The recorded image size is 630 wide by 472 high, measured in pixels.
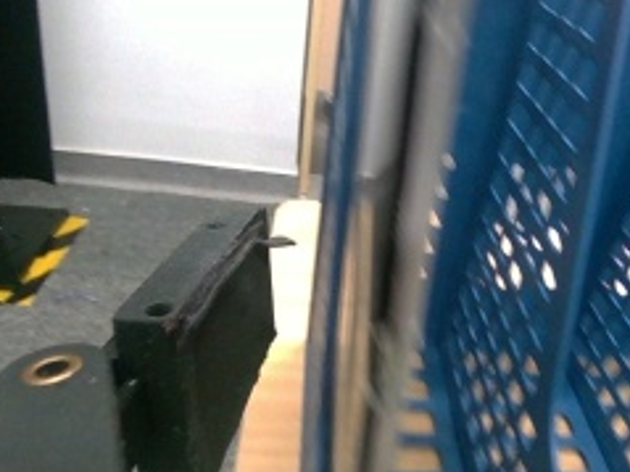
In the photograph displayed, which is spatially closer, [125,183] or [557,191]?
[557,191]

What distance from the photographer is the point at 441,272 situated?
33.0 centimetres

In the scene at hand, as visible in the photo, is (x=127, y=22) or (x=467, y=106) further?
(x=127, y=22)

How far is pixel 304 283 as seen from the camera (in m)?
0.421

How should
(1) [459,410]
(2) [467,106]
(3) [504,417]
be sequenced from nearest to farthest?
1. (3) [504,417]
2. (2) [467,106]
3. (1) [459,410]

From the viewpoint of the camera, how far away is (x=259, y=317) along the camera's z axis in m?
0.095

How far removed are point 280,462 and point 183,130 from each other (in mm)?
1386

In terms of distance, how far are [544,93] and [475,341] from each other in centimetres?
13.2

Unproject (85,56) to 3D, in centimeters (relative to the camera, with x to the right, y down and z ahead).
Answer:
(-55.7, -44.4, 148.5)

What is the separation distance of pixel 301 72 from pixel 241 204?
406 mm

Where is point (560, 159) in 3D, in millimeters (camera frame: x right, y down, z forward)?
(94, -29, 208)

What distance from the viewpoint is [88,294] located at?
1295 mm

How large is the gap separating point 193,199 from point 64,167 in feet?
1.156

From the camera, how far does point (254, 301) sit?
93 millimetres

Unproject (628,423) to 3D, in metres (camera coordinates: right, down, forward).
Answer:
(0.162, 0.098, 0.279)

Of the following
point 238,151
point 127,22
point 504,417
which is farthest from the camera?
point 238,151

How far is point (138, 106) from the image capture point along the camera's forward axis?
155.4 centimetres

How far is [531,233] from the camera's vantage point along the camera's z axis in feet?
0.743

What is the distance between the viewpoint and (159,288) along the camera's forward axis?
7.7 cm

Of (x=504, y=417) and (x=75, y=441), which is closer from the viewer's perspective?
(x=75, y=441)

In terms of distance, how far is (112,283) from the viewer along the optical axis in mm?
1325

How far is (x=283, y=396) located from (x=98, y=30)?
4.432ft

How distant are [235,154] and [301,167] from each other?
184 millimetres
